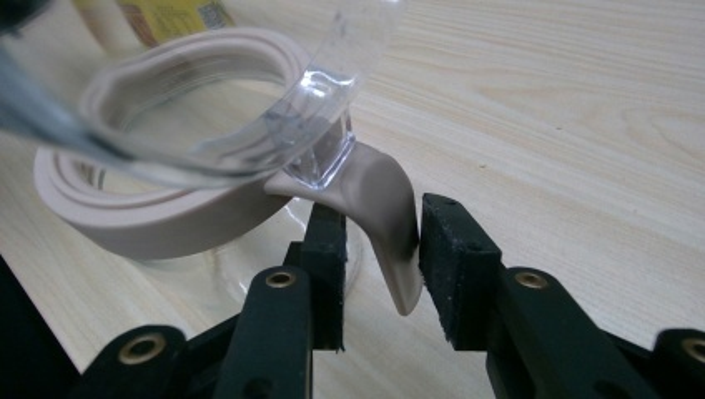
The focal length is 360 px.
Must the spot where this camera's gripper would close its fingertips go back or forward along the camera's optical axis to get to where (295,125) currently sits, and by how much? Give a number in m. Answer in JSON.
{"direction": "back", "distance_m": 0.036}

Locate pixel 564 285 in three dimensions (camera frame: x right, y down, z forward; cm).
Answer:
(8.6, 3.5, 14.5)

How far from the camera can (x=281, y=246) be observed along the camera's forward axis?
6.98 inches

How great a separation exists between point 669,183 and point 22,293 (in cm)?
32.2

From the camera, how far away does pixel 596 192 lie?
0.548ft

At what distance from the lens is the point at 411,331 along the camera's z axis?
14.4 centimetres

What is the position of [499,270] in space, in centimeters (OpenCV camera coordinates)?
(3.0, 1.4, 7.2)

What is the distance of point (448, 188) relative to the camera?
0.597 feet

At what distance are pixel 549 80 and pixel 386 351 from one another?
0.18 metres

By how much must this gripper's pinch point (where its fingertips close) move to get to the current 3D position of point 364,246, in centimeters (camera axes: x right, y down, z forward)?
(-0.3, 1.6, 5.9)

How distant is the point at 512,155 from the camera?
0.19m

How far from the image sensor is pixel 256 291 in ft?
0.22

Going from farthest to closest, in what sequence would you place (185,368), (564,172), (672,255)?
1. (564,172)
2. (672,255)
3. (185,368)

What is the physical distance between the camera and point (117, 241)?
7.2cm

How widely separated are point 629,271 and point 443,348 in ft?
0.27

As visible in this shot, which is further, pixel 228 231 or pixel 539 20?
pixel 539 20

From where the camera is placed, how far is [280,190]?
0.250 feet

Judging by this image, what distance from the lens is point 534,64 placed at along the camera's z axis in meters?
0.23

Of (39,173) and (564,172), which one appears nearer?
(39,173)

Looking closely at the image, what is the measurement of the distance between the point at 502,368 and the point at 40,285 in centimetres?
22.6

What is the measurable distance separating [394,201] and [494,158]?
0.12 metres

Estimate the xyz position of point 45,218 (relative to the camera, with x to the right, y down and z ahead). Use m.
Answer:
(-0.185, 0.012, 0.217)

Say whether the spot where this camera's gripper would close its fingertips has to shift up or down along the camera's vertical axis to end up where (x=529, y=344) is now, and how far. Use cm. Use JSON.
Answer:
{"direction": "down", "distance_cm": 1.7}

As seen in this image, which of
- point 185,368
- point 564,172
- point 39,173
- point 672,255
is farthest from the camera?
point 564,172

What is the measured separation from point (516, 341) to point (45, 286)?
0.23m

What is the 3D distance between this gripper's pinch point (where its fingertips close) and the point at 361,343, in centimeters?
6.1
